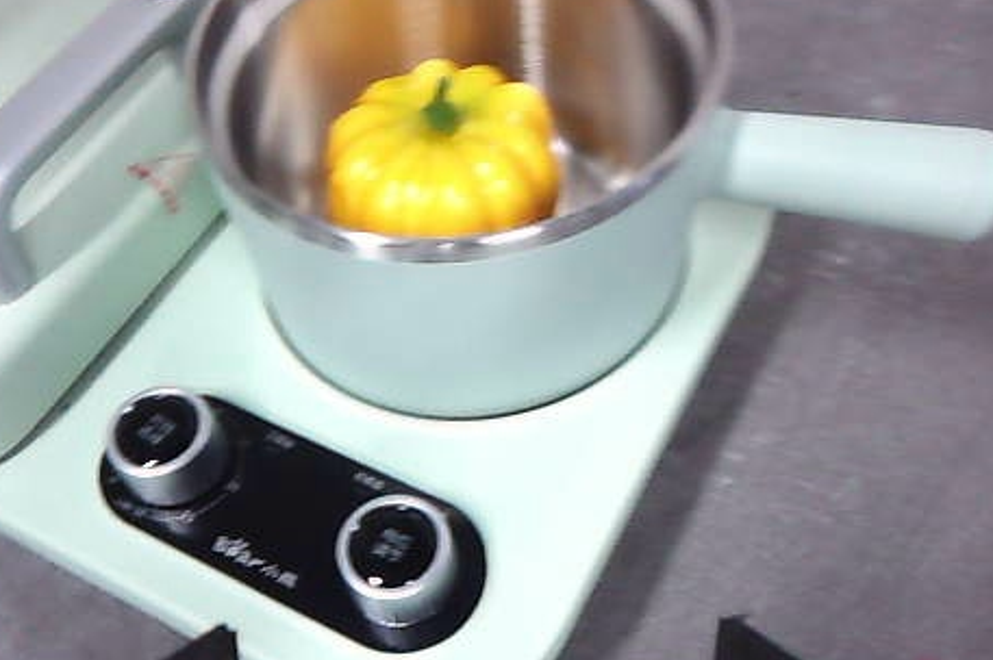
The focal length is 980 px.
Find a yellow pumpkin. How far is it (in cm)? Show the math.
Pixel: (442, 150)
Endpoints: (327, 147), (550, 147)
Apparent span = 550 - 327 = 223 px
Physical span ≈ 7.4 cm
Depth = focal length · physical span / apparent span = 980 · 7.4 / 223 = 32.5 cm
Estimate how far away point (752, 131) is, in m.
0.29
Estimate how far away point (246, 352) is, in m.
0.34
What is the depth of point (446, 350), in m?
0.29
